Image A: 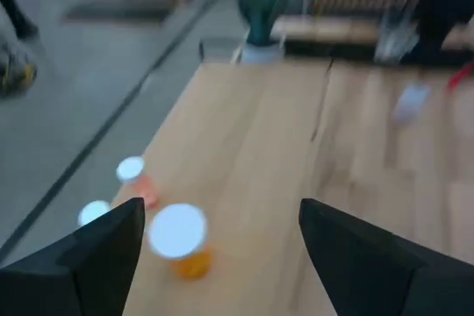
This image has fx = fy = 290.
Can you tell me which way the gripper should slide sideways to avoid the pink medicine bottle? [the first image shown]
right
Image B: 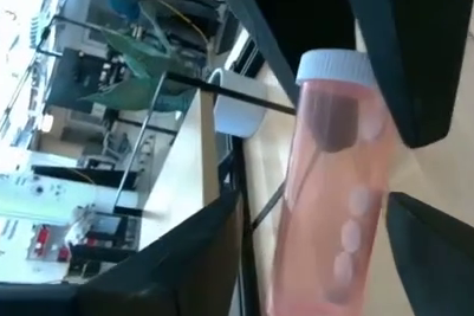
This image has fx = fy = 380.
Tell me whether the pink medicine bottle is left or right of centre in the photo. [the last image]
right
